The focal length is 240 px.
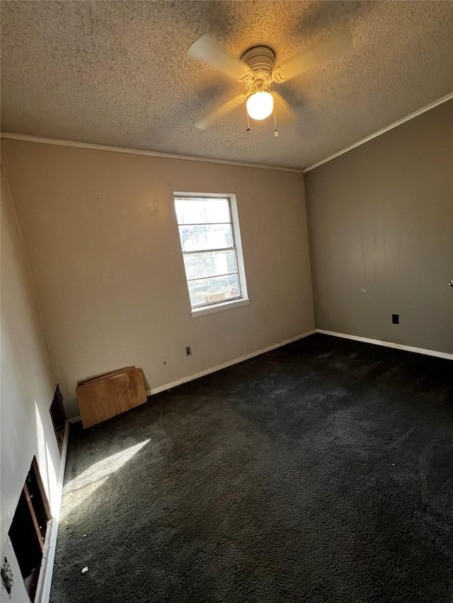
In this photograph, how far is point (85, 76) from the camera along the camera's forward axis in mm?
1532

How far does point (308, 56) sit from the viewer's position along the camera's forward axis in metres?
1.27

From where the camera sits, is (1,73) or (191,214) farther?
(191,214)

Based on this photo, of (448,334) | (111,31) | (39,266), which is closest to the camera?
(111,31)

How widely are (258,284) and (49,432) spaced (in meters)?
2.72

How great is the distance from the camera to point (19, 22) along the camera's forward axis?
1.16m

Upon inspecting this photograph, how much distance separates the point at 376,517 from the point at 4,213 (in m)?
3.03

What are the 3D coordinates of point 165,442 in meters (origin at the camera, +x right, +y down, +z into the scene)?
(-0.49, 1.14, 1.96)

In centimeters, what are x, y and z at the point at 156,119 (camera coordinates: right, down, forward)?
(-60, -155, 206)

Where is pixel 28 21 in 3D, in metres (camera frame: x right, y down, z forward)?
(-0.95, -1.34, 1.16)

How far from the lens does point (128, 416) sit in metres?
2.41

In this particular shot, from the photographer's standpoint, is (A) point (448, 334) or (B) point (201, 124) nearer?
(B) point (201, 124)

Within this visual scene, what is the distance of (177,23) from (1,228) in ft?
5.35

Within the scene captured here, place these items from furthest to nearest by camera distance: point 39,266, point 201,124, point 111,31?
point 39,266 > point 201,124 > point 111,31

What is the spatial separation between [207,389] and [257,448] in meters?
1.05

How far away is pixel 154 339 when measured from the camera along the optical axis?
2.75 metres

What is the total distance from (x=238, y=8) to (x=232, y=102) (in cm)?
44

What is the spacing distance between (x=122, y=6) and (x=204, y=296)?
2.42 m

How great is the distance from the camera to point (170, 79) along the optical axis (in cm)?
163

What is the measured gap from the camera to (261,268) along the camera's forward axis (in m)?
3.48

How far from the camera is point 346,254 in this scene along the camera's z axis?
11.5 ft

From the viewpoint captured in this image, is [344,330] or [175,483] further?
[344,330]

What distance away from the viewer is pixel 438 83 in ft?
6.67
